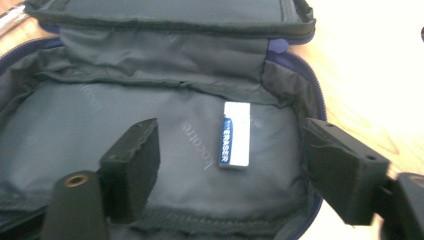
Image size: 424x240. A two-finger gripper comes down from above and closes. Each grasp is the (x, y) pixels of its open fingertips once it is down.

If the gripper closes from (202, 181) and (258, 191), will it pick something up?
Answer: No

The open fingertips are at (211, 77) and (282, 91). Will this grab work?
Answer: No

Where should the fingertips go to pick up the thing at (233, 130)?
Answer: [[204, 134], [264, 138]]

